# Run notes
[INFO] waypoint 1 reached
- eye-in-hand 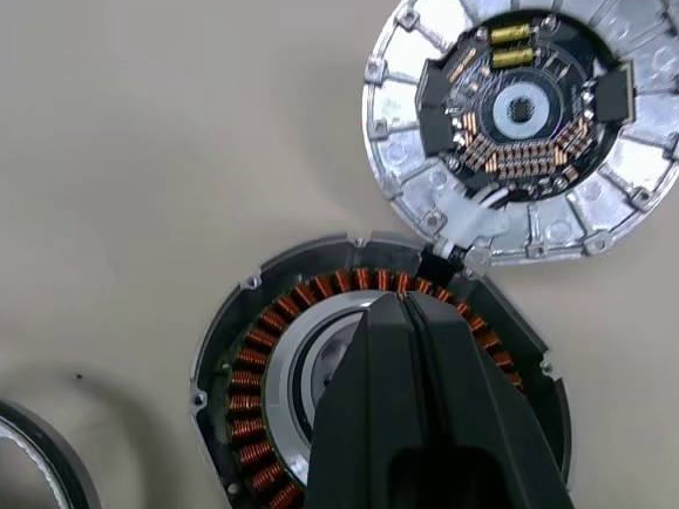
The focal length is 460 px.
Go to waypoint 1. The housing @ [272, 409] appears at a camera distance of 11.0 cm.
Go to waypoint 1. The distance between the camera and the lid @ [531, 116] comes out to 13.1 cm.
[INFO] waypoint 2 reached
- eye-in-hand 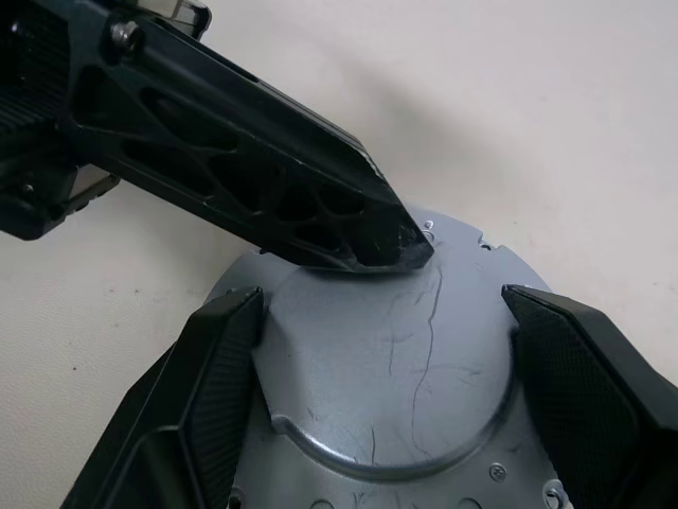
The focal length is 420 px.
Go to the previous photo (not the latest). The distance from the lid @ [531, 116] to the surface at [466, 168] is 2.3 cm.
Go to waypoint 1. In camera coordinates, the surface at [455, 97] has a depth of 13.3 cm.
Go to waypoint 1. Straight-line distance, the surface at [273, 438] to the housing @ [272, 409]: 0.6 cm.
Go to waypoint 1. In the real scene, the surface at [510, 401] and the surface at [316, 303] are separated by 7.0 cm, point to point.
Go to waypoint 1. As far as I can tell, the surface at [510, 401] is 6.4 cm from the camera.
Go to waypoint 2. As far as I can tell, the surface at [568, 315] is 7.6 cm from the camera.
